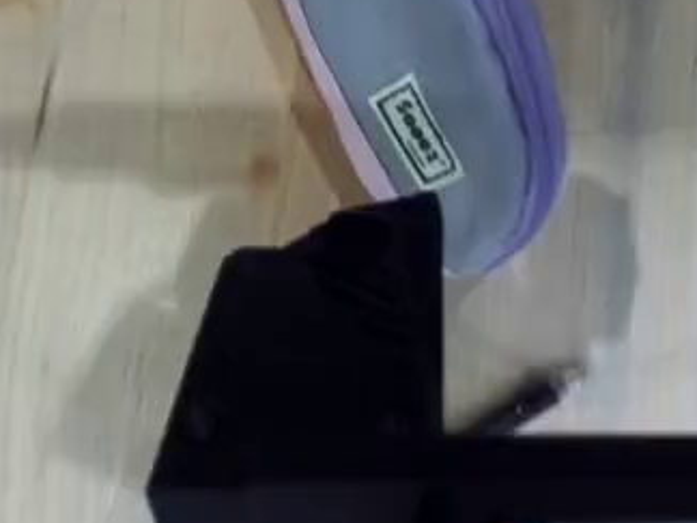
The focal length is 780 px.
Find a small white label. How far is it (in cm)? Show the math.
Pixel: (399, 100)
Opposite edges: (390, 84), (442, 185)
Apparent size = √((442 - 390)² + (185 - 84)²) = 114 px
Physical size ≈ 4.0 cm
Depth = focal length × physical size / apparent size = 780 × 4.0 / 114 = 27.4 cm
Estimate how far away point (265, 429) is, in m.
0.099
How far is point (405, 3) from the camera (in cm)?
25.7
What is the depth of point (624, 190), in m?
0.355
